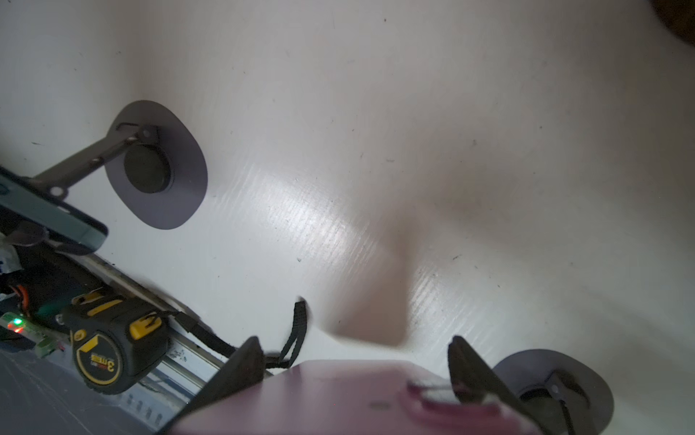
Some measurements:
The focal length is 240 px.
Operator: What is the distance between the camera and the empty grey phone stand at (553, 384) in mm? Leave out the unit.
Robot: 159
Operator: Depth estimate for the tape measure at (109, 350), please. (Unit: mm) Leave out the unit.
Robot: 172
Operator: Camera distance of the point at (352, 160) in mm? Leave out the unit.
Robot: 155
